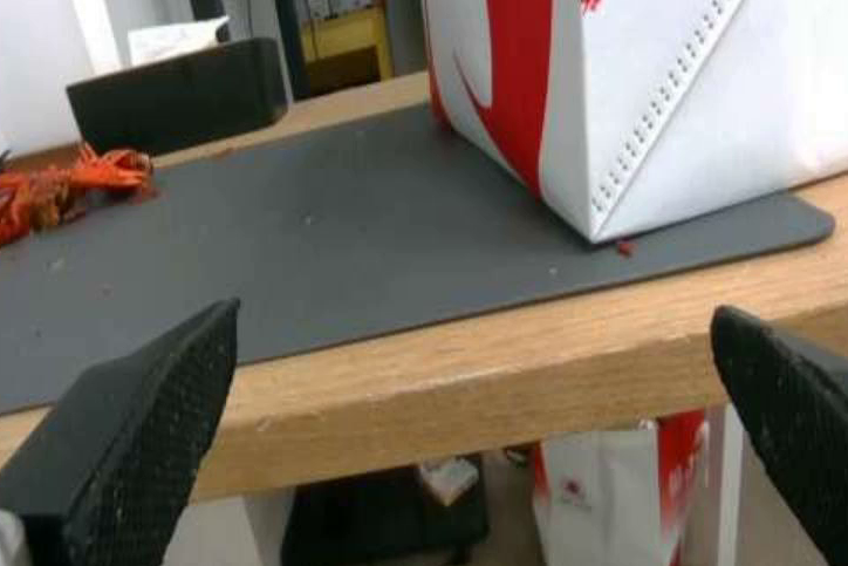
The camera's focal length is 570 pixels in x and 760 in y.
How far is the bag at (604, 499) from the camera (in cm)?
93.5
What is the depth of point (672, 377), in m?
0.175
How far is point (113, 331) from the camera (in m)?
0.265
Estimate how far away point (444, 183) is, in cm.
34.0
